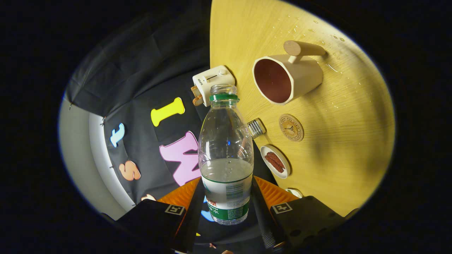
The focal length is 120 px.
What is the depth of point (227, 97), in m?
0.107
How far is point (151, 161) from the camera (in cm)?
66.9
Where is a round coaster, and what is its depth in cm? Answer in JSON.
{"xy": [291, 126], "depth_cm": 30.1}
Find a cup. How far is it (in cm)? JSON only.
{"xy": [273, 70], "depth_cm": 16.0}
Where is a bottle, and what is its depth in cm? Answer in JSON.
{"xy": [225, 142], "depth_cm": 10.2}
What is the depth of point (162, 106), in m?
0.763
